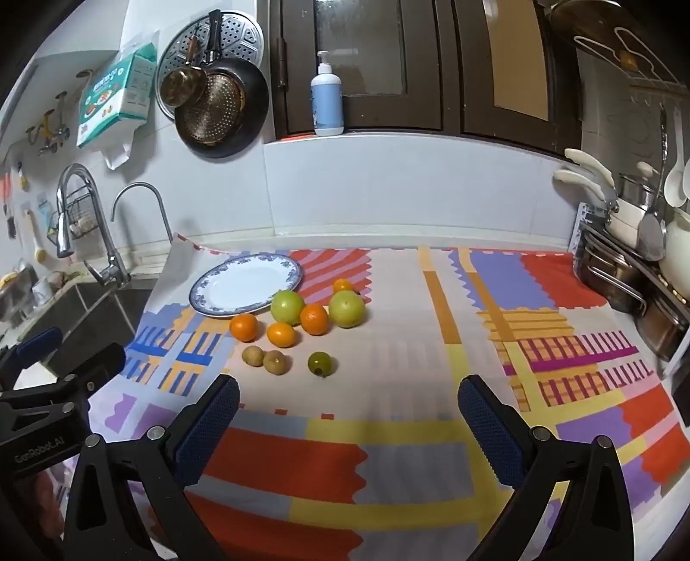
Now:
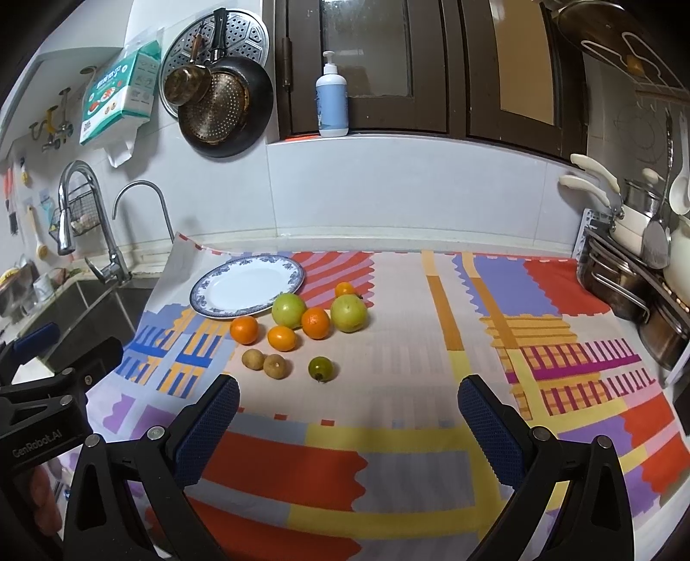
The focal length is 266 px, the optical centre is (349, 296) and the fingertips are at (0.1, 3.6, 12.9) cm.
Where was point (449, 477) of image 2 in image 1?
[447, 469]
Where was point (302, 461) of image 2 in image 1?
[302, 455]
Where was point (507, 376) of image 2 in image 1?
[504, 369]
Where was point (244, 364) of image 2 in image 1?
[245, 361]
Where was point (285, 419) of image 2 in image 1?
[285, 414]
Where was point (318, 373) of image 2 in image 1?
[318, 368]
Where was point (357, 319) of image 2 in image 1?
[355, 315]
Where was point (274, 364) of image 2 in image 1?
[274, 360]
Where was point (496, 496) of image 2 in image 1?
[495, 489]
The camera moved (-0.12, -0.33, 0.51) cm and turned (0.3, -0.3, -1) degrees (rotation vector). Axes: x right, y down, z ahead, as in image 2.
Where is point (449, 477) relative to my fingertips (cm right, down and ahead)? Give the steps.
In image 1: (447, 469)
Lens distortion: too large to triangulate
Estimated depth ≈ 18.5 cm
Right of the camera ≈ 8.9 cm
Down from the camera ≈ 16.1 cm
Offset = (right, down, depth) - fingertips = (8.9, 16.1, 18.5) - (0.1, 3.6, 12.9) = (8.8, 12.5, 5.6) cm
Is that point where the fingertips would close? no
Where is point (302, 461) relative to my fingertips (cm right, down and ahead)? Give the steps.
In image 1: (302, 455)
Lens distortion: too large to triangulate
Estimated depth ≈ 20.9 cm
Right of the camera ≈ -4.4 cm
Down from the camera ≈ 15.2 cm
Offset = (right, down, depth) - fingertips = (-4.4, 15.2, 20.9) - (0.1, 3.6, 12.9) = (-4.5, 11.6, 8.0) cm
Is that point where the fingertips would close? no
